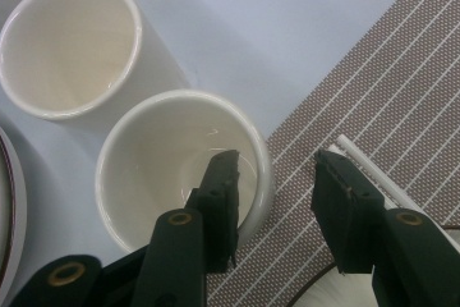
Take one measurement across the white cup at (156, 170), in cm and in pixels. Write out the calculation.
Real size ≈ 6.2 cm
Opposite edges: (96, 174), (269, 164)
Size in pixels = √((269 - 96)² + (174 - 164)²) = 173 px
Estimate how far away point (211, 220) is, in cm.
7.2
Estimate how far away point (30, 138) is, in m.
0.182
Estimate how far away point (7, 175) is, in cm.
14.0
